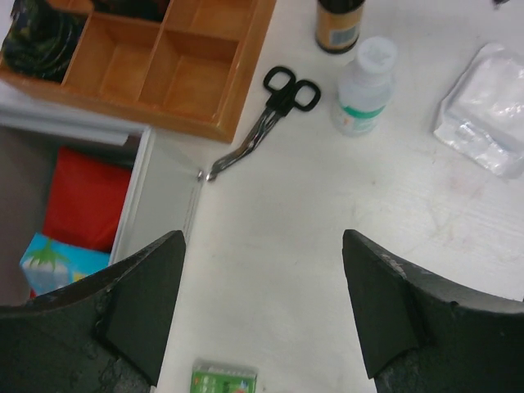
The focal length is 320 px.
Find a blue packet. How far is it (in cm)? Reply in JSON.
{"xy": [53, 265], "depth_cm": 23.8}
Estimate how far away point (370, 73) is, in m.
0.224
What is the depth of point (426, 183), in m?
0.298
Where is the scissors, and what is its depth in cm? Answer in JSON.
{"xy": [282, 101], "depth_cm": 32.8}
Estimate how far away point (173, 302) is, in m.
0.131
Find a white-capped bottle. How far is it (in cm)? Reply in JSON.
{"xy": [366, 83], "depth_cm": 23.5}
